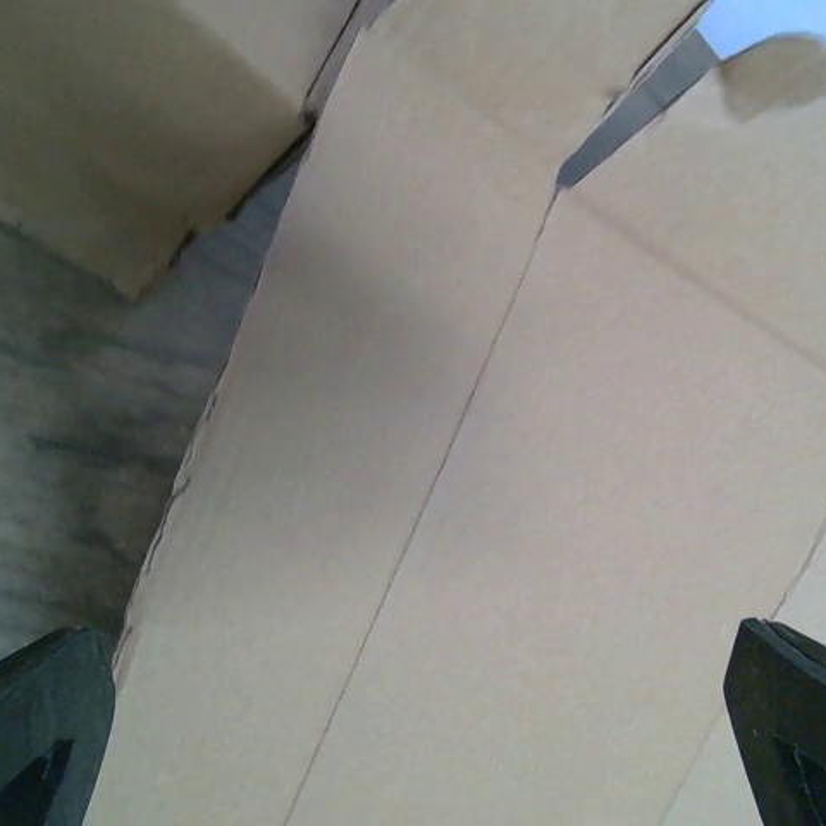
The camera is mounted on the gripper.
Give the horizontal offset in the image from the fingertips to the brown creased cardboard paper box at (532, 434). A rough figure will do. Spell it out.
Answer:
Right thirty millimetres
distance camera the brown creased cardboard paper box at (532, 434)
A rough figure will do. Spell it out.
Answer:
One hundred seventy-nine millimetres
